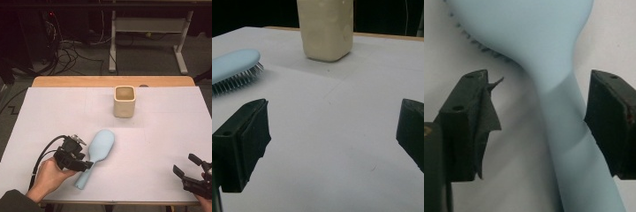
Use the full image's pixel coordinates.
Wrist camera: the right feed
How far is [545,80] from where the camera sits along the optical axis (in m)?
0.102

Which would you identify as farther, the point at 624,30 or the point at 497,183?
the point at 624,30

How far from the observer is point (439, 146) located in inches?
2.66

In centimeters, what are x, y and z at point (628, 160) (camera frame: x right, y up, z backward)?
(3.2, -1.7, -8.0)

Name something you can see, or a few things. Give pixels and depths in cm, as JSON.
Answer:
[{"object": "handle", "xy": [581, 157], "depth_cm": 10.4}]

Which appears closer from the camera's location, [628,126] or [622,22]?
[628,126]

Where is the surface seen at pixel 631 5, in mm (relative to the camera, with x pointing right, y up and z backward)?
(64, 65, -158)

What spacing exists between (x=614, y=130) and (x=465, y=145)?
5.0 centimetres

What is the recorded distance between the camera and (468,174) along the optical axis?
8.1 centimetres

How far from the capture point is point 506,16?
104 mm

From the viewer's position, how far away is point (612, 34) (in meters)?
0.152

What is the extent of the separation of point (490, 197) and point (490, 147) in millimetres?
25

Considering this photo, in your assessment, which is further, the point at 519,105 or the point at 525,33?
the point at 519,105

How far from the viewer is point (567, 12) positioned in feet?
0.335

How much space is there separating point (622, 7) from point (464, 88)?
0.120 m

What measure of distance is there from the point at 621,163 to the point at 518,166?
62 millimetres

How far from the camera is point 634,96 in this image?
0.277 ft

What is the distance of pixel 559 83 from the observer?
102mm
